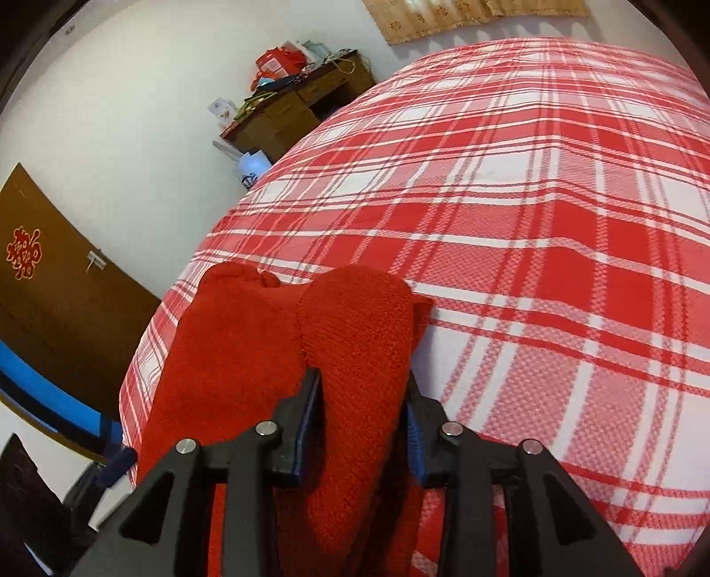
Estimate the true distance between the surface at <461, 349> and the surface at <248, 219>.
36.6 cm
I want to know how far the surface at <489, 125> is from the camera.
20.9 cm
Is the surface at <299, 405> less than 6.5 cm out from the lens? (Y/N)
N
